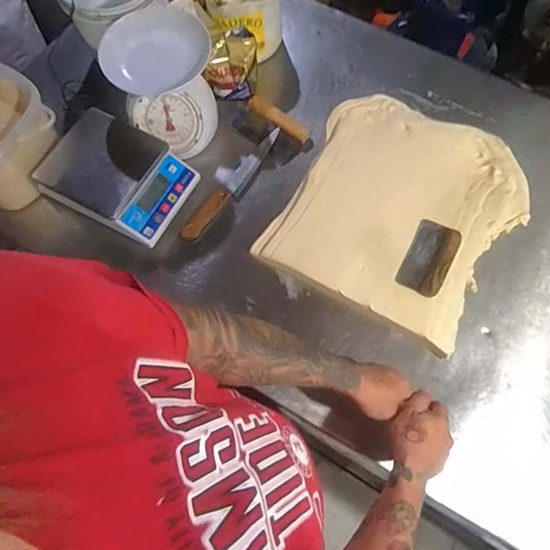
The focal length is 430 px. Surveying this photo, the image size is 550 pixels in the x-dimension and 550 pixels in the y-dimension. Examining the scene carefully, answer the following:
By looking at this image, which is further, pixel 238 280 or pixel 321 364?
pixel 238 280

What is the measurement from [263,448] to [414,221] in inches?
20.92

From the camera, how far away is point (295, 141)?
0.883m

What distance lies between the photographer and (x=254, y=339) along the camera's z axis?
502mm

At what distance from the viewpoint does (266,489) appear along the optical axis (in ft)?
1.300

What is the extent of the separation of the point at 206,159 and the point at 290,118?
196 millimetres

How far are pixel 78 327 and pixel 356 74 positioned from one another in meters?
0.888

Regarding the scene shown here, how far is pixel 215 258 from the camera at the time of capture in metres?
0.796

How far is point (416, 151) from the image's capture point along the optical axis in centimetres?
85.9

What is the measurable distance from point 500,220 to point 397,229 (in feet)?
0.662

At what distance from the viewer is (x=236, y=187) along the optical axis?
85.2 cm

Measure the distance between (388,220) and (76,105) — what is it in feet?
2.219

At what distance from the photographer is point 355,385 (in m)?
0.587

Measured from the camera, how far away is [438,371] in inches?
28.78

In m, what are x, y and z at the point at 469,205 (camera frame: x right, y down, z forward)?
(0.369, -0.132, 0.808)

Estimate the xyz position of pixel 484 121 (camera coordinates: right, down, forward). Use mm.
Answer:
(450, -331, 916)

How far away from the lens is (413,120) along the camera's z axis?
89.2cm

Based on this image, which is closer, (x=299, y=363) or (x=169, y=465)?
(x=169, y=465)

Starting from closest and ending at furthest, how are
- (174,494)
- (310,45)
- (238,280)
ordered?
1. (174,494)
2. (238,280)
3. (310,45)

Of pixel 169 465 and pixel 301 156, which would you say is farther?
pixel 301 156

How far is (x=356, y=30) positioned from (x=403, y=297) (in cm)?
68.8

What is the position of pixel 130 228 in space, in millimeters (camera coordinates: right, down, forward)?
(-259, -83, 763)

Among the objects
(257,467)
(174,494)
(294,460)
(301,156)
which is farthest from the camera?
(301,156)
